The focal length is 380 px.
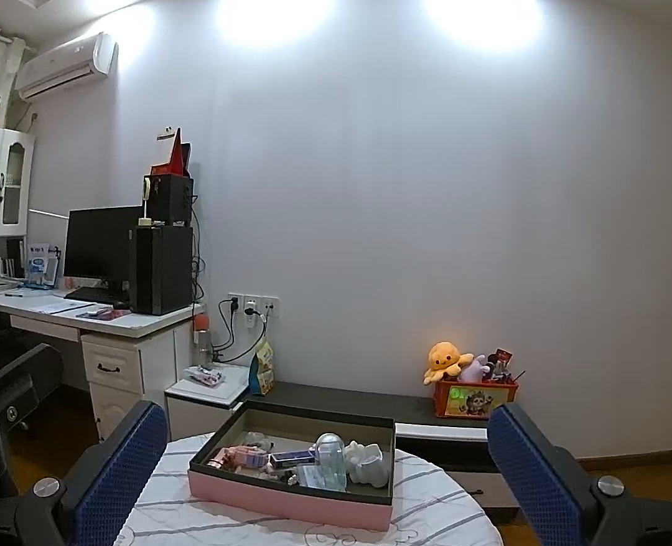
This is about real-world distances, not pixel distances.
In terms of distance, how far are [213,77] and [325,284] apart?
1.15 m

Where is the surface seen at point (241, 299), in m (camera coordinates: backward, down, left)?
(-1.658, 0.113, 0.418)

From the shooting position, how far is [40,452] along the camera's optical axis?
1260 mm

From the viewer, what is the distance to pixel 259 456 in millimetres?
460

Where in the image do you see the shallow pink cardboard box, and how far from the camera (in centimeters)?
(292, 500), 41.2 centimeters

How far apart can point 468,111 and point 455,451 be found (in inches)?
53.81

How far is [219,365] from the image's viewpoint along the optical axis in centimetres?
164.3

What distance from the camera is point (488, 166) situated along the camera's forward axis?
4.875ft

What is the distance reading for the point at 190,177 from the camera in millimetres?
1659

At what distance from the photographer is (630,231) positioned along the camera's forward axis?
139.8 cm

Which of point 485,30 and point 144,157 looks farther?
point 144,157

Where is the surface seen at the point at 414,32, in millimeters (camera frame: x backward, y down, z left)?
(-1493, -1114, -364)

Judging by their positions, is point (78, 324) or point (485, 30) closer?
point (78, 324)

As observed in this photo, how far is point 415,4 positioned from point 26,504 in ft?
6.60

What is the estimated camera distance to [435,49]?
1.49 meters

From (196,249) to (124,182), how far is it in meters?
0.59

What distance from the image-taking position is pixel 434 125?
4.951 ft

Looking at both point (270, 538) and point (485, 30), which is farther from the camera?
point (485, 30)
